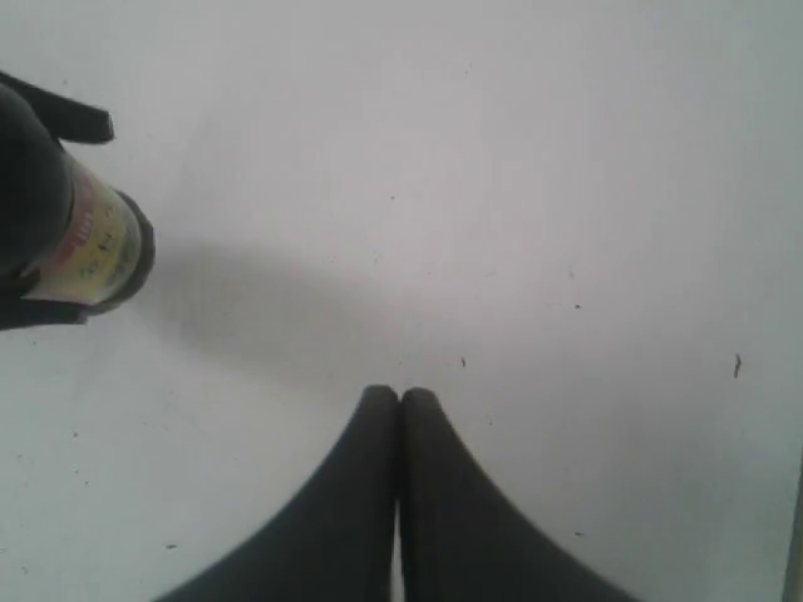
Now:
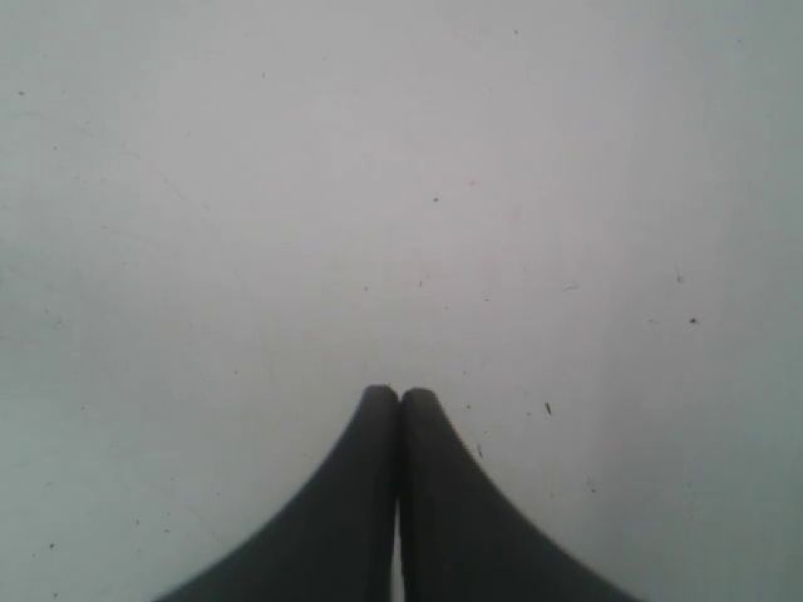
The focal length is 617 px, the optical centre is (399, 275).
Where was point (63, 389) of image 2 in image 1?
[93, 321]
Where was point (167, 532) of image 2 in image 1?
[169, 435]
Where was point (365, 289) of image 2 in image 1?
[336, 265]
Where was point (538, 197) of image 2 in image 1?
[475, 206]
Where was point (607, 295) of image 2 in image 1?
[519, 286]
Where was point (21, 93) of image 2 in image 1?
[70, 80]
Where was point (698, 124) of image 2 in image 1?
[602, 162]
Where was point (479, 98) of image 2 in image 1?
[438, 124]
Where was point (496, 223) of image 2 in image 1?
[441, 224]
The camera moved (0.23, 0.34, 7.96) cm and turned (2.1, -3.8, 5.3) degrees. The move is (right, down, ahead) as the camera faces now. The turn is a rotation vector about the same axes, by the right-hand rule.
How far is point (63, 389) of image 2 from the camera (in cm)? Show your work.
Same point in image 1: (93, 321)
Lens distortion: small
Corrected for the turn = (93, 321) rotated by (-2.1, 3.8, -5.3) degrees = (148, 368)
Shift in x = 148 - 63 = 85 px
Pixels from centre = 148 - 399 = -251 px
Depth = (focal length * move right - pixels from centre * move ahead) / shift = (617 * 0.23 - (-251) * 7.96) / 85 = (141.91 - (-1997.96)) / 85 = 2139.87 / 85 = 25.2 cm
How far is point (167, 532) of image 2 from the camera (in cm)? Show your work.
Same point in image 1: (169, 435)
Lens distortion: small
Corrected for the turn = (169, 435) rotated by (-2.1, 3.8, -5.3) degrees = (229, 474)
Shift in x = 229 - 167 = 62 px
Pixels from centre = 229 - 399 = -170 px
Depth = (focal length * move right - pixels from centre * move ahead) / shift = (617 * 0.23 - (-170) * 7.96) / 62 = (141.91 - (-1353.2)) / 62 = 1495.11 / 62 = 24.1 cm
